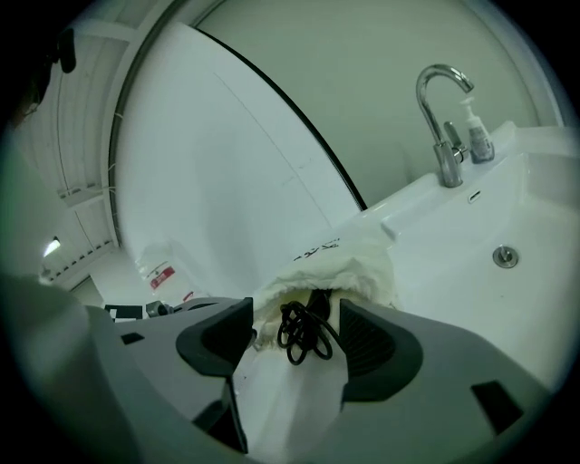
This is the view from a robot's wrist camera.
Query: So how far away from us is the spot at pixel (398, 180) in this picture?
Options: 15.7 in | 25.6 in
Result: 15.7 in
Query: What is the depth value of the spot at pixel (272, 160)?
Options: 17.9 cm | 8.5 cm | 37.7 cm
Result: 37.7 cm
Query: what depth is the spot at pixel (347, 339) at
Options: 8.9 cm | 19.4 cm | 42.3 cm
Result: 8.9 cm
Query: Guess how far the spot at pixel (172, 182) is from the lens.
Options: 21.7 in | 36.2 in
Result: 21.7 in
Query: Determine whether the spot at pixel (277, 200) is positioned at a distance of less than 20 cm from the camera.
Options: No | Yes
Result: No
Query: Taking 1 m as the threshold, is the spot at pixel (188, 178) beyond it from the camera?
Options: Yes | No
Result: No
